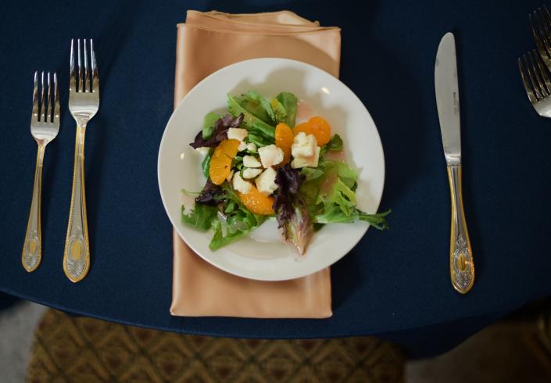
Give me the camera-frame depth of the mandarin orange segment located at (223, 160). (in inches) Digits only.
22.7
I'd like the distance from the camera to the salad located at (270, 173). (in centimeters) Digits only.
56.9
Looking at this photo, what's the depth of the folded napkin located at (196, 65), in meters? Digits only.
0.627
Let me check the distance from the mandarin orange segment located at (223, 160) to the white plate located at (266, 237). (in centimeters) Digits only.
8.0
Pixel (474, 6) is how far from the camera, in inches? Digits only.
26.5
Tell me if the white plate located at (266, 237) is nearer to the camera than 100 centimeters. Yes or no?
Yes.
